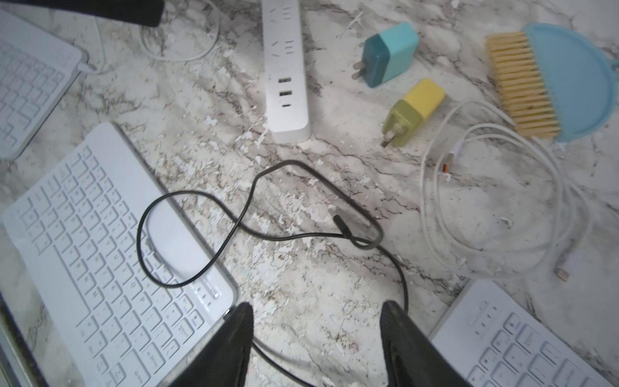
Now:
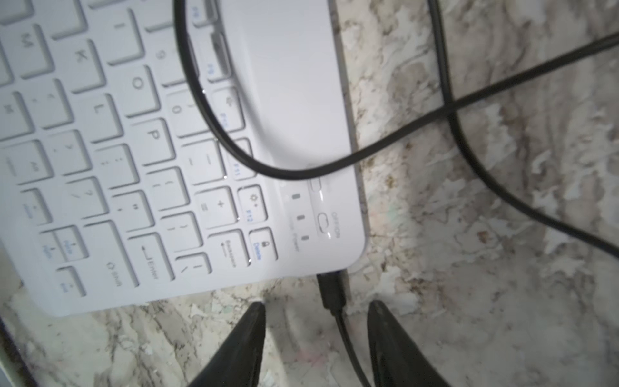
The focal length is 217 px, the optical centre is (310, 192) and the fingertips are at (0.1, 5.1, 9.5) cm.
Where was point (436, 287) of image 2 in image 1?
[278, 290]
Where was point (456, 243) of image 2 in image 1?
[273, 267]
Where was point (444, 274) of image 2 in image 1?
[277, 282]
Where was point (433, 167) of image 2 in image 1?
[246, 245]
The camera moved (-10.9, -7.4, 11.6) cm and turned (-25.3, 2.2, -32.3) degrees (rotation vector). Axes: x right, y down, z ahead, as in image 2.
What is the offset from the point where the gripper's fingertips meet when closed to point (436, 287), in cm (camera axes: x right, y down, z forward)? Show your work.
Same point in image 1: (278, 290)
Lens distortion: small
Corrected for the turn = (278, 290) rotated by (25.3, -2.2, 32.3) degrees = (253, 161)
Parallax in x = 253 − 436 = -183 px
Pixels from centre = 253 − 310 = -57 px
Depth = (focal length × move right − pixels from centre × move ahead) ÷ parallax = (217 × (-10.9) − (-57) × 11.6) ÷ (-183) = (-2365.3 − (-661.2)) ÷ (-183) = -1704.1 ÷ (-183) = 9.3 cm
Right of the camera ≈ 5.4 cm
Down from the camera ≈ 3.9 cm
Offset = (right, down, depth) − fingertips = (5.4, 3.9, 9.3) − (0.1, 5.1, 9.5) = (5.3, -1.2, -0.2) cm
Would the fingertips close on that exact spot? no
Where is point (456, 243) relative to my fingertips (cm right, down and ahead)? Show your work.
Same point in image 1: (273, 267)
Lens distortion: small
Corrected for the turn = (273, 267) rotated by (25.3, -2.2, 32.3) degrees = (258, 141)
Parallax in x = 258 − 456 = -198 px
Pixels from centre = 258 − 310 = -52 px
Depth = (focal length × move right − pixels from centre × move ahead) ÷ parallax = (217 × (-10.9) − (-52) × 11.6) ÷ (-198) = (-2365.3 − (-603.2)) ÷ (-198) = -1762.1 ÷ (-198) = 8.9 cm
Right of the camera = (x − centre x) × depth ÷ focal length = (456 − 310) × 8.9 ÷ 217 = 6.0 cm
Down from the camera = (y − centre y) × depth ÷ focal length = (243 − 192) × 8.9 ÷ 217 = 2.1 cm
Offset = (right, down, depth) − fingertips = (6.0, 2.1, 8.9) − (0.1, 5.1, 9.5) = (5.9, -3.0, -0.6) cm
Would the fingertips close on that exact spot? no
